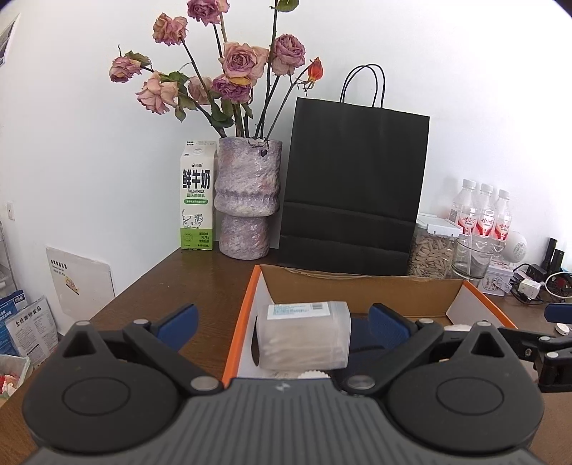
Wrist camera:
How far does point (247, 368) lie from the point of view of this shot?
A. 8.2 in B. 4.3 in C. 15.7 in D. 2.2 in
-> A
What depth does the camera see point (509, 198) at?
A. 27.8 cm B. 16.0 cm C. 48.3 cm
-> C
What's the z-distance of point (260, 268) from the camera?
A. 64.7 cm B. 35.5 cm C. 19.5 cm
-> B
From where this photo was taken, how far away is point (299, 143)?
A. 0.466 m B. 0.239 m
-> A
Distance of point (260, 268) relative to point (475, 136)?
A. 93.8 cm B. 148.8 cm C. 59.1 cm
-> C
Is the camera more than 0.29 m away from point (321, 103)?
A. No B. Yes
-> B
